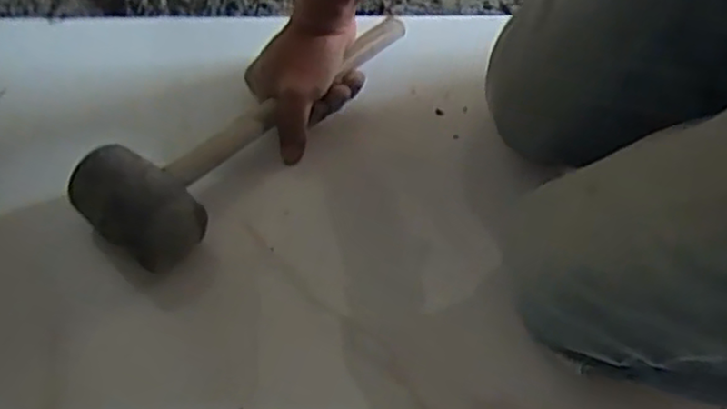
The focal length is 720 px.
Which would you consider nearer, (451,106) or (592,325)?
(592,325)

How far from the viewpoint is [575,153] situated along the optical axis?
18.96 inches

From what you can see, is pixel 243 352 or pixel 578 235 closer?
pixel 578 235

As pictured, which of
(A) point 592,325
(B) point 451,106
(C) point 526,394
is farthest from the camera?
(B) point 451,106

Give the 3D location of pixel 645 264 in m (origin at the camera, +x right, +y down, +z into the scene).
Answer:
(0.152, 0.032, 0.386)

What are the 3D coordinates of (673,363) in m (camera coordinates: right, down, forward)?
(0.168, 0.086, 0.388)

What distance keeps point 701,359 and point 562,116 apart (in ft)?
0.595

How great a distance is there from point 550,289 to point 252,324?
0.670 ft

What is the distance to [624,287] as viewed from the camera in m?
0.395

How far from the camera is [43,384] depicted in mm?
532

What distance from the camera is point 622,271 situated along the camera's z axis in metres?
0.397

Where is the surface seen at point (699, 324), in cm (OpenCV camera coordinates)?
(17.4, 6.2, 37.1)

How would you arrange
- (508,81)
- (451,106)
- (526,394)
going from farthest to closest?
(451,106), (508,81), (526,394)

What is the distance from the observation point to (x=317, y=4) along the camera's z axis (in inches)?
20.70

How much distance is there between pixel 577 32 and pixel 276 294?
273mm

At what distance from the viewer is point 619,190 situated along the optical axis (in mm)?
408

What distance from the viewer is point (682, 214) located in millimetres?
376

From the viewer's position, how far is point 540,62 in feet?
1.623

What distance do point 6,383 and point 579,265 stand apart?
1.351 feet

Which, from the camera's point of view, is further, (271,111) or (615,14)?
(271,111)

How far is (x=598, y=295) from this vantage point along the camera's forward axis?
1.339ft

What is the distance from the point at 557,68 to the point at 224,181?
0.250 metres

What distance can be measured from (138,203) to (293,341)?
14.0 centimetres
